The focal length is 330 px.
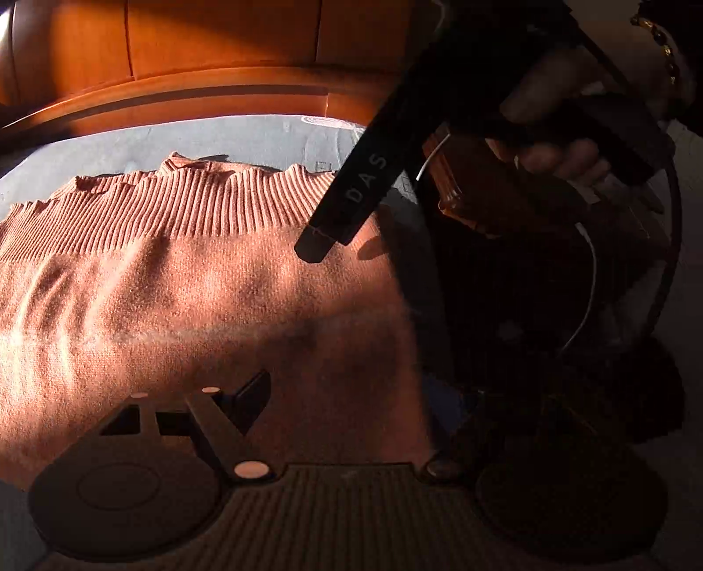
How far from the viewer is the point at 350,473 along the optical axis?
60mm

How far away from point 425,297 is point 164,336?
0.180 m

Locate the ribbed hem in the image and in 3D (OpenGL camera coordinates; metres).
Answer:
[154, 211], at (-0.166, 0.074, -0.238)

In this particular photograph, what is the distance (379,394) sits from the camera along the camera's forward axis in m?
0.187

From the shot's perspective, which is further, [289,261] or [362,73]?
[362,73]

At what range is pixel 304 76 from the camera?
33.3cm

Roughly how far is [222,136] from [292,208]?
0.198 meters

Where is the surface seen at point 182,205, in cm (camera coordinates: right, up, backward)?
(-13.9, 7.7, -24.2)

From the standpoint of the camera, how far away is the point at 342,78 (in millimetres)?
336

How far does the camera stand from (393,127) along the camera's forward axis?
108 millimetres

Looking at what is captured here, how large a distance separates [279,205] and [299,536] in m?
0.243

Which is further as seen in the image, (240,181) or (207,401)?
(240,181)

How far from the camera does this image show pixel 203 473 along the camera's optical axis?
5.6cm

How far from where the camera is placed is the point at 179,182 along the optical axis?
25.5 cm

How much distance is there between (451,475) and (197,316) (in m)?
0.184

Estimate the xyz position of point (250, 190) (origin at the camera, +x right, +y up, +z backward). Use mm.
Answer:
(-84, 91, -261)

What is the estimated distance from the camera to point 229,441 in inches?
2.81

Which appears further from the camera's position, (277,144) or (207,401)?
(277,144)

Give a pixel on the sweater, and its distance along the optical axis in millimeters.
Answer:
[175, 299], 199 millimeters
